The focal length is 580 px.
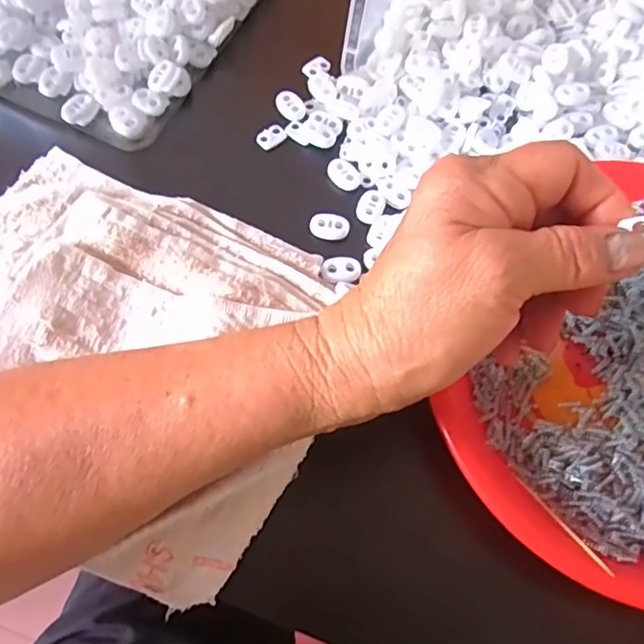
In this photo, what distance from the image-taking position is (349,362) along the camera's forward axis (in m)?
0.205

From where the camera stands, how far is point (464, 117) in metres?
0.360

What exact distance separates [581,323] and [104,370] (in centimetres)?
24.2

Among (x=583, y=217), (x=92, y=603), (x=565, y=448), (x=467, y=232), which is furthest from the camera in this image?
(x=92, y=603)

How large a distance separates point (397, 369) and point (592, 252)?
0.261 feet

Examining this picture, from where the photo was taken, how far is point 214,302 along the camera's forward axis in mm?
294

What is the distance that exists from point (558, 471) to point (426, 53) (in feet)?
0.877

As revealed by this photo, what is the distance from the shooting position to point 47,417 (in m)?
0.208

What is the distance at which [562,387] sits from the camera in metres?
0.303

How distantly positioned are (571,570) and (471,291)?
14.5cm

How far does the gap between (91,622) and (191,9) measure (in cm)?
42.2

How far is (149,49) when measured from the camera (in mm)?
369

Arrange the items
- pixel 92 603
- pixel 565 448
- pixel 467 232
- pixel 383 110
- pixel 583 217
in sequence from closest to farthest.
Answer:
1. pixel 467 232
2. pixel 583 217
3. pixel 565 448
4. pixel 383 110
5. pixel 92 603

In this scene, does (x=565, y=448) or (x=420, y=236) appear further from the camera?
(x=565, y=448)

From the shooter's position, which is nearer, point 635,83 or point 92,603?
point 635,83

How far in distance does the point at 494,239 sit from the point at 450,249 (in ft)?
0.049

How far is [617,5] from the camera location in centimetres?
38.8

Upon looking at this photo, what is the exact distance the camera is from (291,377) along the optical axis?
208 mm

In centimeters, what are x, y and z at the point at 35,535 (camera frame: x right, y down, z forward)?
(-10.2, 7.6, 20.6)

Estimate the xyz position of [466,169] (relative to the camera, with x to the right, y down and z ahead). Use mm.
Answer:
(50, -52, 198)

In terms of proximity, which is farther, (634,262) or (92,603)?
(92,603)

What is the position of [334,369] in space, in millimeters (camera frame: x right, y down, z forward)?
(4, 17, 206)

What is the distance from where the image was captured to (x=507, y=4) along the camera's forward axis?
38.4 cm
